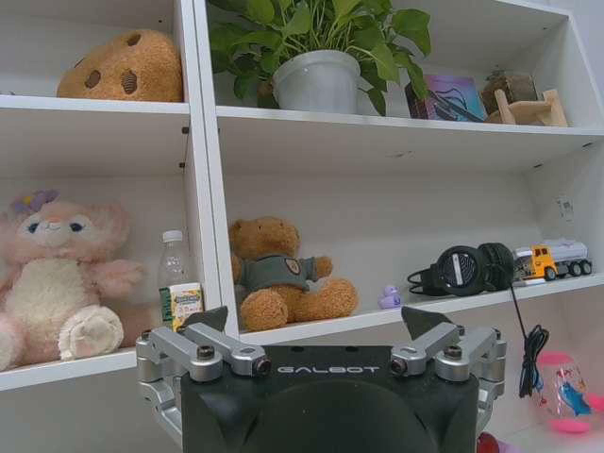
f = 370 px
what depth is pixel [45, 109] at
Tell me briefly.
48.6 centimetres.
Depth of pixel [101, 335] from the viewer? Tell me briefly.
Estimated at 46.7 centimetres.
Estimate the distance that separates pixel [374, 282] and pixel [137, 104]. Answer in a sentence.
It comes to 60.6 centimetres.
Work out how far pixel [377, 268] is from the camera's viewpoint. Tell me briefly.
Roughly 87.1 centimetres.
